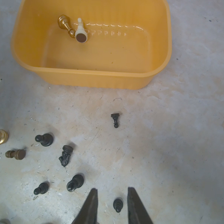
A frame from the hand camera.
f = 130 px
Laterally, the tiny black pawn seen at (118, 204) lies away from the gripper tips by 6 millimeters to the right.
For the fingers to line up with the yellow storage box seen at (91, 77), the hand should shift 36 millimeters to the left.
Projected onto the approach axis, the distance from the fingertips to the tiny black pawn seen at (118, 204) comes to 53 millimeters.
